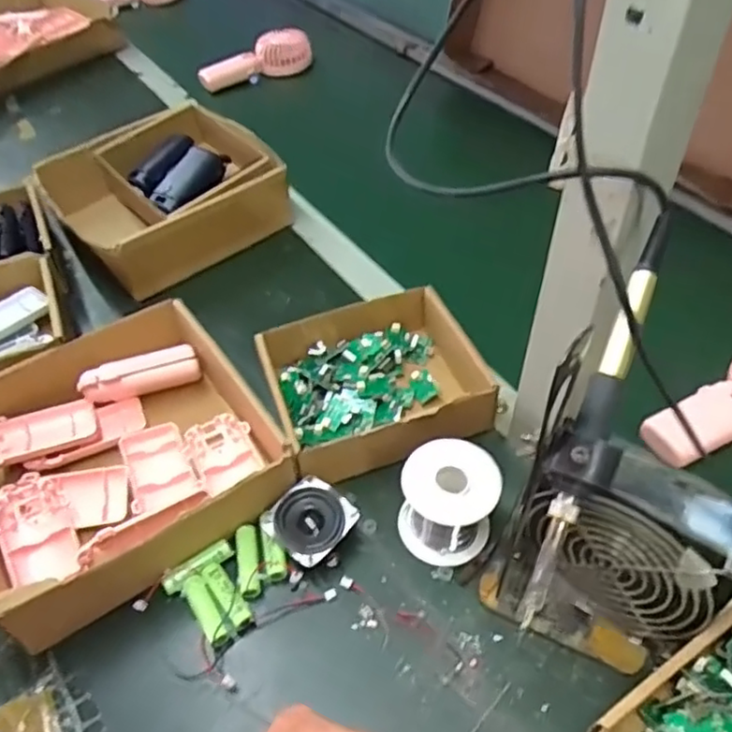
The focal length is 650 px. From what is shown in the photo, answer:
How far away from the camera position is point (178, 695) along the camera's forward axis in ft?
1.331

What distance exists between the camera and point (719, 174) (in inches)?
28.15

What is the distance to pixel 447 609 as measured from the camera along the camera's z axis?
1.443 ft

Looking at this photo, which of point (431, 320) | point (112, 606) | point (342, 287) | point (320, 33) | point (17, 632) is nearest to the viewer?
point (17, 632)

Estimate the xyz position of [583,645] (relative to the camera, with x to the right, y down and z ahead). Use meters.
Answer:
(0.139, 0.178, 0.418)

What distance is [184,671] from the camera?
412mm

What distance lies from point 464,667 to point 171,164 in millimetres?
573

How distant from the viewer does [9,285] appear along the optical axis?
623mm

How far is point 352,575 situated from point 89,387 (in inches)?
10.30

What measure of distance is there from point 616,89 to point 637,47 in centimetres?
2.1

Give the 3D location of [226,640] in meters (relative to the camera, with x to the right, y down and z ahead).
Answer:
(-0.091, 0.180, 0.428)

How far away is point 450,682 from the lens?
408mm

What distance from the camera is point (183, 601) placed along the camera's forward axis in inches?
17.58

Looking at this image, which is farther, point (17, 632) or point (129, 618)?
point (129, 618)

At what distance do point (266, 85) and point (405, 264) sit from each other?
0.360 meters

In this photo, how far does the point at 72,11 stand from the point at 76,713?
108.8 centimetres

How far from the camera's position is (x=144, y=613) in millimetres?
446

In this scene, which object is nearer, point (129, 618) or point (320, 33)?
point (129, 618)

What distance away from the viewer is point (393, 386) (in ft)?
1.823

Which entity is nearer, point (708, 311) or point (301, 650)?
point (301, 650)

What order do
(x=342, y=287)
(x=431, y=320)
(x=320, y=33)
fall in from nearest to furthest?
(x=431, y=320), (x=342, y=287), (x=320, y=33)

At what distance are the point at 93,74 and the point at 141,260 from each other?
64.0cm

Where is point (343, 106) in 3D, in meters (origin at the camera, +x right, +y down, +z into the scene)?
(-0.037, -0.415, 1.046)
